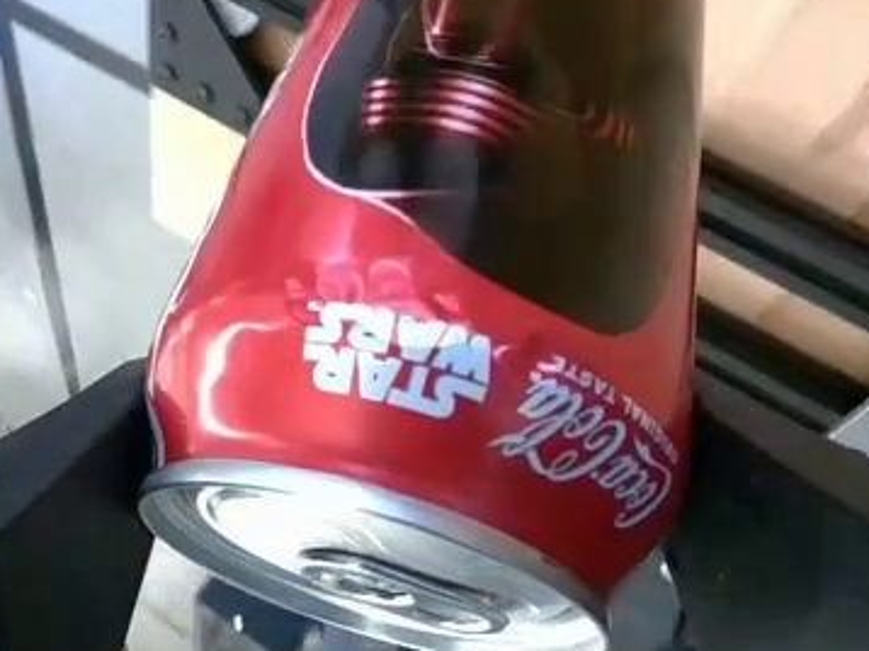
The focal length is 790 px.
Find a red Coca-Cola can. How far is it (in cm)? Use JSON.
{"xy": [457, 241], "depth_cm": 7.5}
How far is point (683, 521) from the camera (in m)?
0.09
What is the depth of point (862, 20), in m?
0.20
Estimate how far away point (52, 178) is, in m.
2.05
